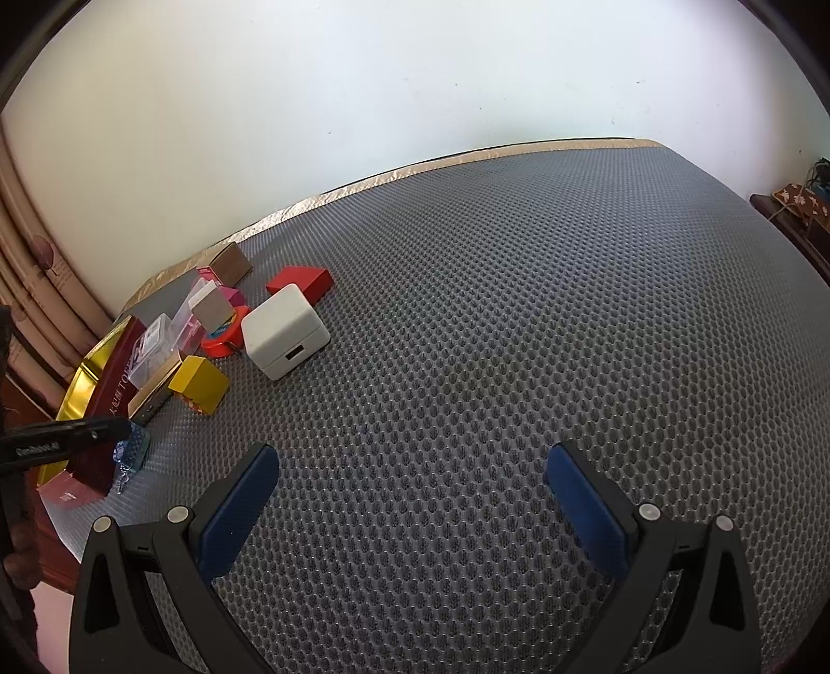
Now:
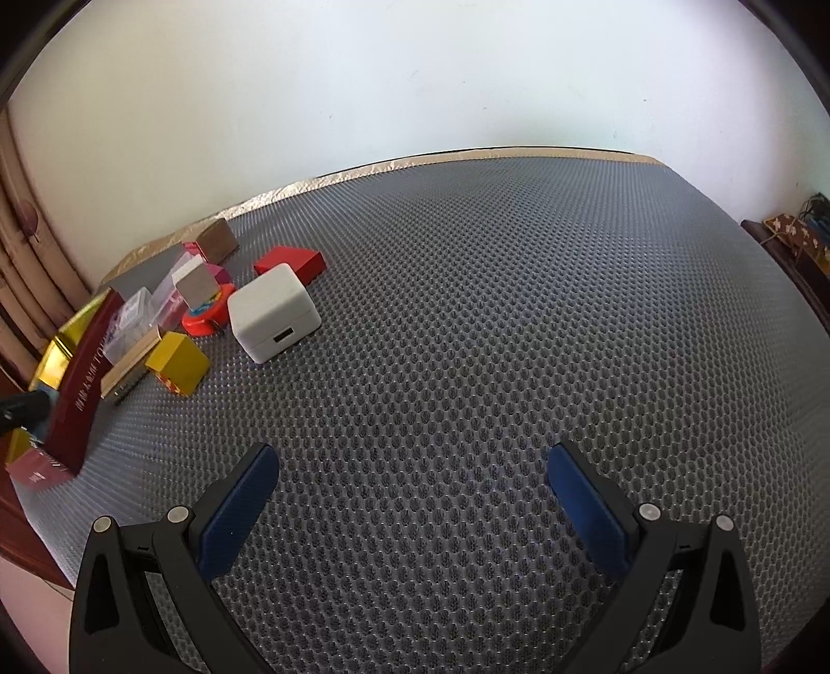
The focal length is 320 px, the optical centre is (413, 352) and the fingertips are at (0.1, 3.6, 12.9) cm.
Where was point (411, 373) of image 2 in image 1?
[414, 380]
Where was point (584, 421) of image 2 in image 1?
[584, 419]
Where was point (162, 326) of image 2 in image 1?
[183, 350]
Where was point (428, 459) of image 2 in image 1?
[430, 462]
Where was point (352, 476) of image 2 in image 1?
[360, 482]
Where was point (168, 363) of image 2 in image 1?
[189, 384]
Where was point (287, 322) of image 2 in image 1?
[297, 339]
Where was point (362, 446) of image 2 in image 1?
[369, 453]
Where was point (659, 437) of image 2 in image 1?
[663, 431]
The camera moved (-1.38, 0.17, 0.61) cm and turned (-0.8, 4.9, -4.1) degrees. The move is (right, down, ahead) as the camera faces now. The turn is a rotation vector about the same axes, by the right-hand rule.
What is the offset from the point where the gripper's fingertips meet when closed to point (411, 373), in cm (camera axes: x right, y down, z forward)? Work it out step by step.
Same point in image 1: (414, 380)
Lens distortion: small
Without the rotation = (414, 380) rotated by (0.8, -4.9, 4.1) degrees = (385, 375)
Shift in x = 385 - 411 = -26 px
Pixels from centre = 385 - 413 = -28 px
Depth = (focal length * move right - pixels from centre * move ahead) / shift = (320 * (-1.38) - (-28) * 0.61) / (-26) = (-441.6 - (-17.08)) / (-26) = -424.52 / (-26) = 16.3 cm
Right of the camera = (x - centre x) * depth / focal length = (411 - 413) * 16.3 / 320 = -0.1 cm
Down from the camera = (y - centre y) * depth / focal length = (373 - 352) * 16.3 / 320 = 1.1 cm
Offset = (right, down, depth) - fingertips = (-0.1, 1.1, 16.3) - (0.1, 3.6, 12.9) = (-0.2, -2.5, 3.4) cm
Between the fingers? no
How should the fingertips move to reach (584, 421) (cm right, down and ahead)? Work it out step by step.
Same point in image 1: (584, 419)
Lens distortion: noticeable, but triangulation still works here
Without the rotation = (584, 419) rotated by (0.8, -4.9, 4.1) degrees = (545, 422)
Shift in x = 545 - 584 = -39 px
Pixels from centre = 545 - 413 = 132 px
Depth = (focal length * move right - pixels from centre * move ahead) / shift = (320 * (-1.38) - 132 * 0.61) / (-39) = (-441.6 - 80.52) / (-39) = -522.12 / (-39) = 13.4 cm
Right of the camera ~ 8.1 cm
Down from the camera ~ 3.3 cm
Offset = (right, down, depth) - fingertips = (8.1, 3.3, 13.4) - (0.1, 3.6, 12.9) = (8.0, -0.3, 0.5) cm
Between the fingers? no
